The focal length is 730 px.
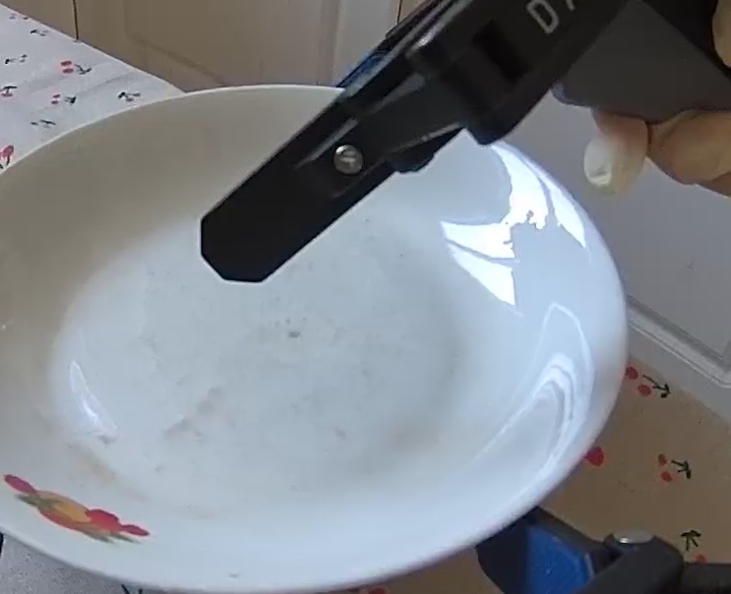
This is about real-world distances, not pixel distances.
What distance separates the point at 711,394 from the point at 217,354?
0.773m

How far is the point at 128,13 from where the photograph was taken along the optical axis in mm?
1075

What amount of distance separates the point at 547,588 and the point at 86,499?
90 millimetres

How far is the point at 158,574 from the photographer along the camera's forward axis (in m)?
0.111

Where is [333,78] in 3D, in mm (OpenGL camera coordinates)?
(-35, 274, -893)

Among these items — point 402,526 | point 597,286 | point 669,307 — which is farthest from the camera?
point 669,307

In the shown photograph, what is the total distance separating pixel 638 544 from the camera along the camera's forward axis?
0.310ft

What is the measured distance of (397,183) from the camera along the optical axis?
221mm

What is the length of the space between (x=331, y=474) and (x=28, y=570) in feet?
0.279

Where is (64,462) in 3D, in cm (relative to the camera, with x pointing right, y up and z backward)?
(-6.3, -3.5, -14.3)

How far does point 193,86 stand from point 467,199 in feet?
3.139

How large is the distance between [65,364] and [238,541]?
0.065 m

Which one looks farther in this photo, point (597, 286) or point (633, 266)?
point (633, 266)

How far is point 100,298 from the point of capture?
18.3 cm

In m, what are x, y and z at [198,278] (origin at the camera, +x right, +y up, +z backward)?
(-0.045, 0.005, -0.193)

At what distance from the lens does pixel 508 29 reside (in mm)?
108

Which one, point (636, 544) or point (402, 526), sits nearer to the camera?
point (636, 544)

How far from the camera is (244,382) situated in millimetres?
172

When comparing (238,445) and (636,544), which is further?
(238,445)

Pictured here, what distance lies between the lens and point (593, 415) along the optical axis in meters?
0.138

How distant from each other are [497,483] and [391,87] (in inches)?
3.09

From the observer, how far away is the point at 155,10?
1.028 metres

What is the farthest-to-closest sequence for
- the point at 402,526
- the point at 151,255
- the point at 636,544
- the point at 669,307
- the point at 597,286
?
1. the point at 669,307
2. the point at 151,255
3. the point at 597,286
4. the point at 402,526
5. the point at 636,544
